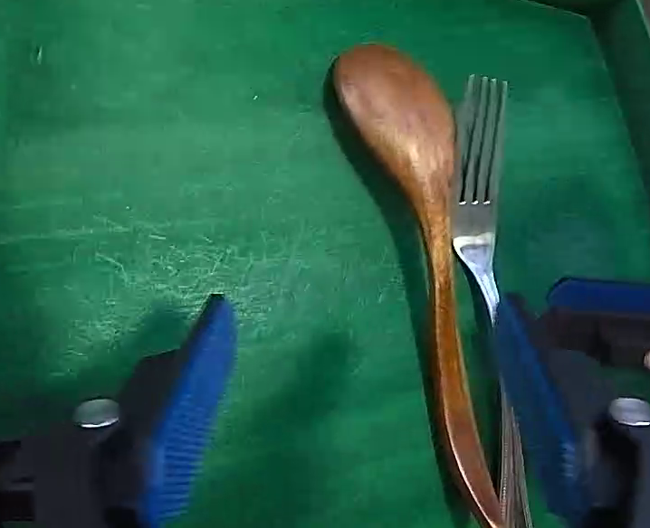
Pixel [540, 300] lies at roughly 21.2 centimeters from the camera.
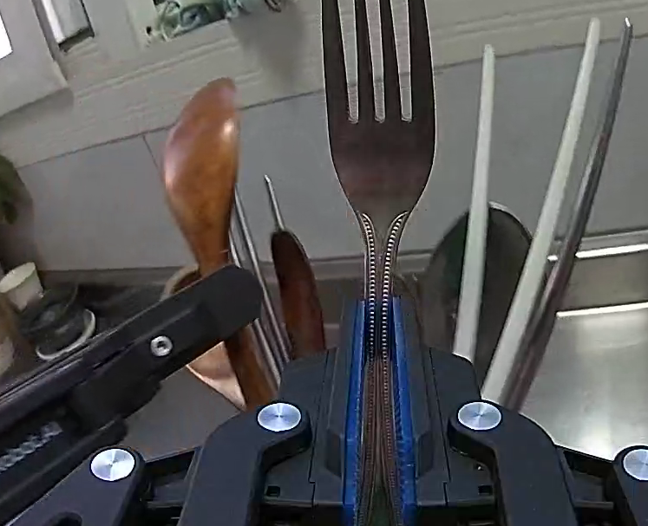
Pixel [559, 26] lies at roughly 26.3 centimeters from the camera.
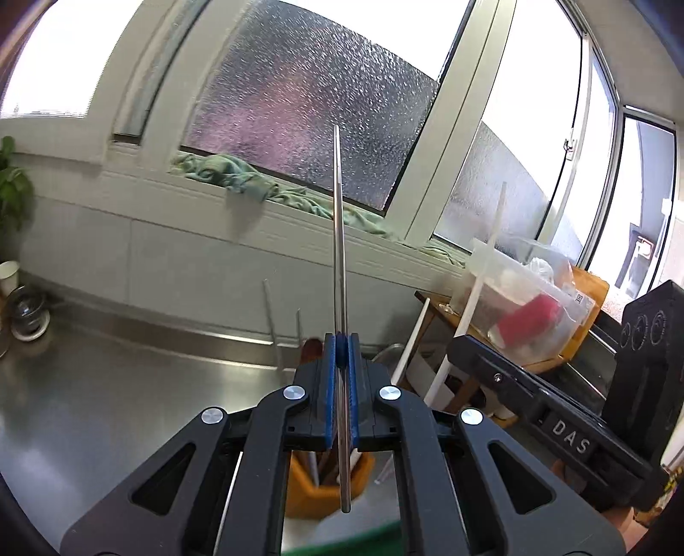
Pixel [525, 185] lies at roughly 51.7 centimeters from the camera.
